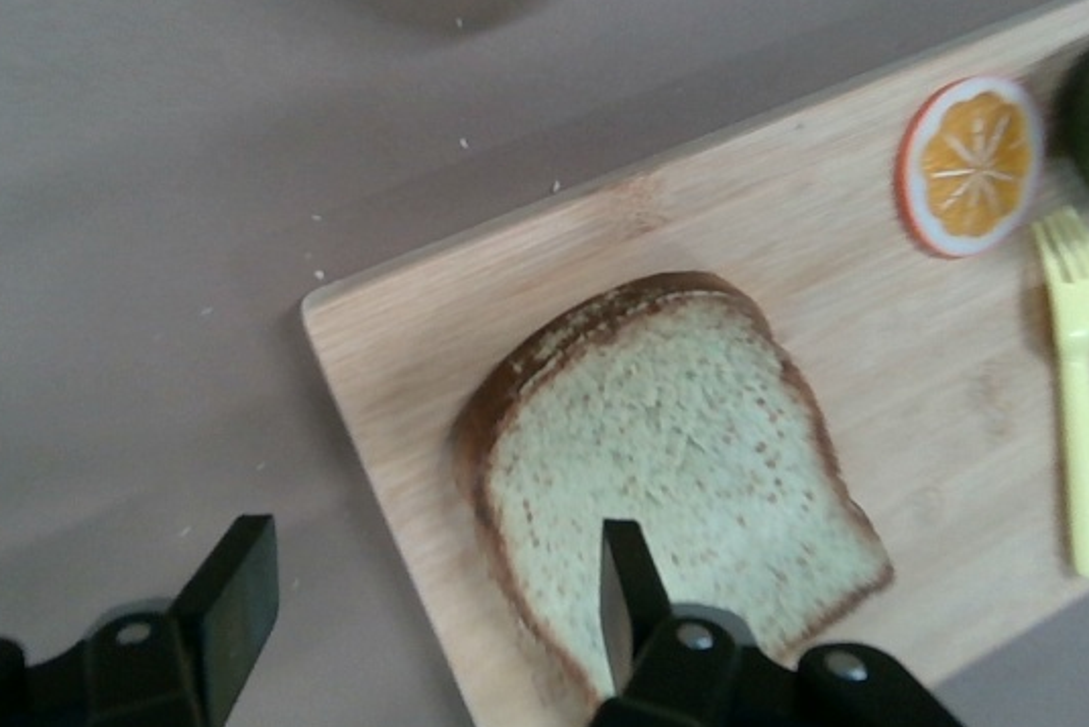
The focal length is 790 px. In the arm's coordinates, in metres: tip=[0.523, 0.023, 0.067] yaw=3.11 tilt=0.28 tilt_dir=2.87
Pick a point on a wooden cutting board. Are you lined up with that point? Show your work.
Wooden cutting board: pixel (430, 367)
Where the gripper would land: (395, 441)
Offset right in the image ≈ 0.010 m
Offset up in the image ≈ 0.020 m
Image right, in the arm's axes = (cos(yaw), sin(yaw)) = (cos(3.11), sin(3.11)) = (-1.000, 0.032)
Image up, in the arm's axes = (-sin(yaw), cos(yaw)) = (-0.032, -1.000)
Move = offset right · image right + offset up · image up = 0.010 · (-1.000, 0.032) + 0.020 · (-0.032, -1.000) = (-0.011, -0.020) m
Goal = tip + move = (0.523, 0.023) + (-0.011, -0.020) = (0.512, 0.003) m
Distance to move = √((-0.011)² + (-0.020)²) = 0.023 m
Lined up (within 0.02 m)? 0.023 ≥ 0.02, so no
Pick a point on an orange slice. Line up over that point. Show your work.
Orange slice: pixel (973, 165)
Where the gripper would land: (395, 441)
Offset right in the image ≈ 0.189 m
Offset up in the image ≈ 0.073 m
Image right, in the arm's axes = (cos(yaw), sin(yaw)) = (cos(3.11), sin(3.11)) = (-1.000, 0.032)
Image up, in the arm's axes = (-sin(yaw), cos(yaw)) = (-0.032, -1.000)
Move = offset right · image right + offset up · image up = 0.189 · (-1.000, 0.032) + 0.073 · (-0.032, -1.000) = (-0.191, -0.067) m
Goal = tip + move = (0.523, 0.023) + (-0.191, -0.067) = (0.332, -0.044) m
Distance to move = √((-0.191)² + (-0.067)²) = 0.202 m
Lined up before moving (within 0.02 m)? 0.202 ≥ 0.02, so no
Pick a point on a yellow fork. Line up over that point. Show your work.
Yellow fork: pixel (1081, 385)
Where the gripper would land: (395, 441)
Offset right in the image ≈ 0.253 m
Offset up in the image ≈ -0.009 m, ignoring height (the point only appears above the landing spot because of the viewpoint)
Image right, in the arm's axes = (cos(yaw), sin(yaw)) = (cos(3.11), sin(3.11)) = (-1.000, 0.032)
Image up, in the arm's axes = (-sin(yaw), cos(yaw)) = (-0.032, -1.000)
Move = offset right · image right + offset up · image up = 0.253 · (-1.000, 0.032) + (-0.009) · (-0.032, -1.000) = (-0.253, 0.017) m
Goal = tip + move = (0.523, 0.023) + (-0.253, 0.017) = (0.270, 0.040) m
Distance to move = √((-0.253)² + 0.017²) = 0.254 m
Lined up before moving (within 0.02 m)? 0.254 ≥ 0.02, so no
